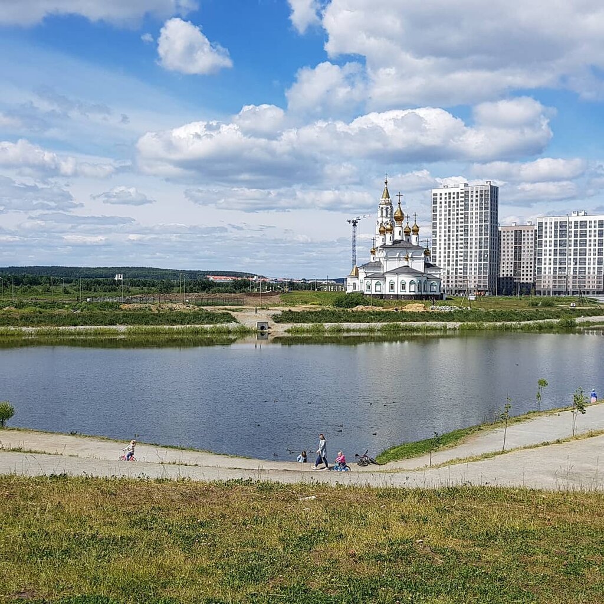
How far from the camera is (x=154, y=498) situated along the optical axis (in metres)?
13.4

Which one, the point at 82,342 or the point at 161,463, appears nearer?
the point at 161,463

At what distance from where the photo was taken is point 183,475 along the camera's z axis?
16547 millimetres

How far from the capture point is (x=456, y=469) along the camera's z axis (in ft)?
57.6

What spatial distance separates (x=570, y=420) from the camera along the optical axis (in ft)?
83.4

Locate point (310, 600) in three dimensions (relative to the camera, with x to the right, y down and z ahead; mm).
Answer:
(113, 3949, 8711)

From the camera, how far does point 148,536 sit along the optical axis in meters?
11.1

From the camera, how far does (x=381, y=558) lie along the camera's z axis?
403 inches

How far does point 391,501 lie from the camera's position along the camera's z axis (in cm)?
1348

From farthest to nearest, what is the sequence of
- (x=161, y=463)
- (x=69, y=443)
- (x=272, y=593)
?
(x=69, y=443) → (x=161, y=463) → (x=272, y=593)

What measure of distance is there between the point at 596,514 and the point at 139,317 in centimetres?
7014

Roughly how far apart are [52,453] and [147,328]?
51.4 m

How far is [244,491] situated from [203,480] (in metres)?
1.70

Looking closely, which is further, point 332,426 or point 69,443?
point 332,426

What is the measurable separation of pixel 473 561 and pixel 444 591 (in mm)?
1394

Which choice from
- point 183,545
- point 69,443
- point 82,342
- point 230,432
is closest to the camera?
point 183,545

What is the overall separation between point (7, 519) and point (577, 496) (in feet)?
37.3

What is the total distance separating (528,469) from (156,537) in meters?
10.5

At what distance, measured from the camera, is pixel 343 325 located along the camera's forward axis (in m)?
76.6

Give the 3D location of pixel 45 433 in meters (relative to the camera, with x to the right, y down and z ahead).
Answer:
(-9.31, 4.77, 23.89)

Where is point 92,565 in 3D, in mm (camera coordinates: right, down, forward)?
(-3094, 3886, 9703)

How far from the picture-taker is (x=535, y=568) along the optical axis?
9852mm

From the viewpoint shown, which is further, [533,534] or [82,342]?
[82,342]
